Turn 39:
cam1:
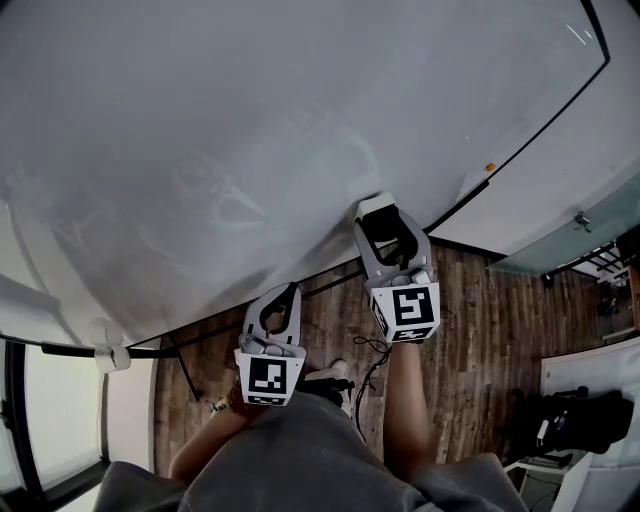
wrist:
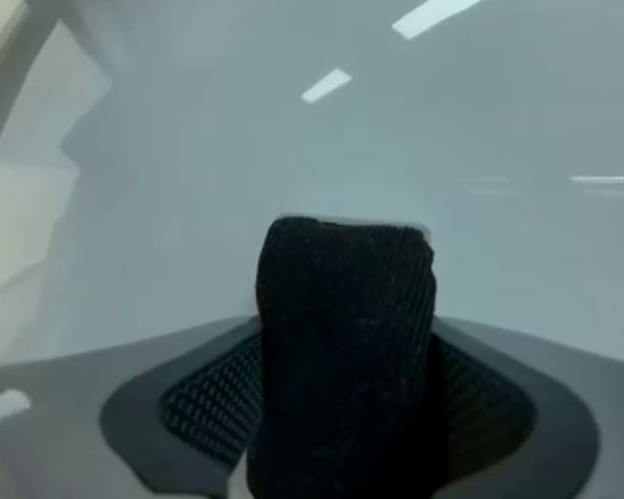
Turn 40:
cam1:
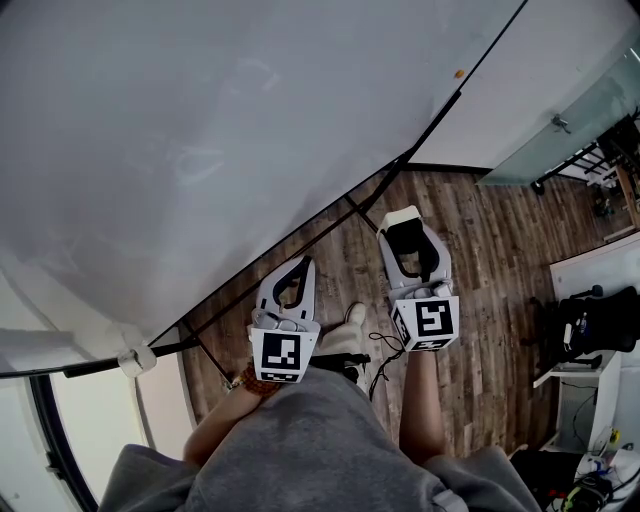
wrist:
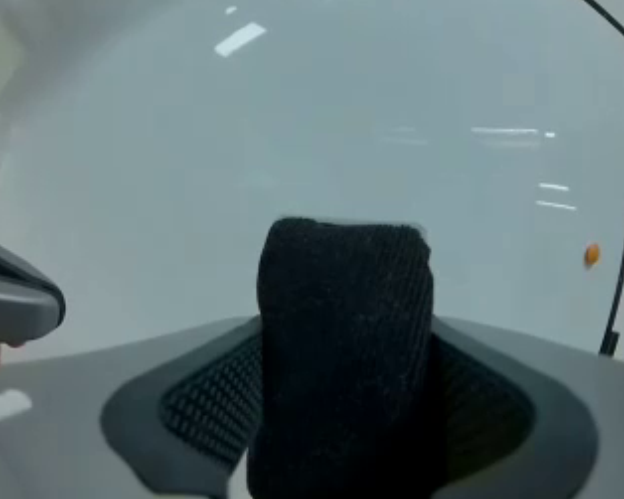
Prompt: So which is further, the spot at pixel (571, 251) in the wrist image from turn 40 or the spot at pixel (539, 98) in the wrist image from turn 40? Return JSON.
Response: {"answer": "spot at pixel (571, 251) in the wrist image from turn 40"}

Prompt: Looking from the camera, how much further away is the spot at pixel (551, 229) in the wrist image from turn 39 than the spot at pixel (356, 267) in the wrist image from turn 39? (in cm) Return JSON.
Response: {"answer_cm": 2.1}

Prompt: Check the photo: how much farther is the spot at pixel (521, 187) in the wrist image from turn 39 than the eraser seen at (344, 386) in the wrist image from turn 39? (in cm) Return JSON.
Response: {"answer_cm": 2.5}

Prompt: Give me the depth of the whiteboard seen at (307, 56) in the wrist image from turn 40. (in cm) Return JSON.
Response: {"answer_cm": 25.9}

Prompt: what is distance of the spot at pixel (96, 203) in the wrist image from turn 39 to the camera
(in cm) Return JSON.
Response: {"answer_cm": 16.1}

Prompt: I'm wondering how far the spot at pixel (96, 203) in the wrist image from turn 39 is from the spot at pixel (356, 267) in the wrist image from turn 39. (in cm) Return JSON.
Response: {"answer_cm": 15.7}

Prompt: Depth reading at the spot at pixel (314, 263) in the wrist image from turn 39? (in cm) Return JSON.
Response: {"answer_cm": 11.0}

